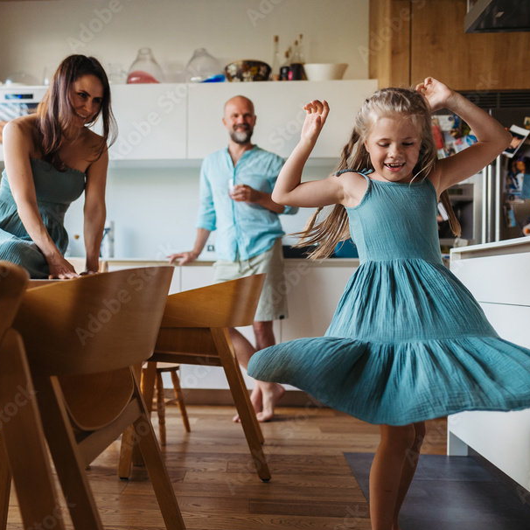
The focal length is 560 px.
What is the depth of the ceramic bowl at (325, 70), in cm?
341.4
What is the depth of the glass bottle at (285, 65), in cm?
346.3
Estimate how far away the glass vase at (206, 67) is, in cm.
361.5
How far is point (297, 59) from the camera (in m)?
3.424
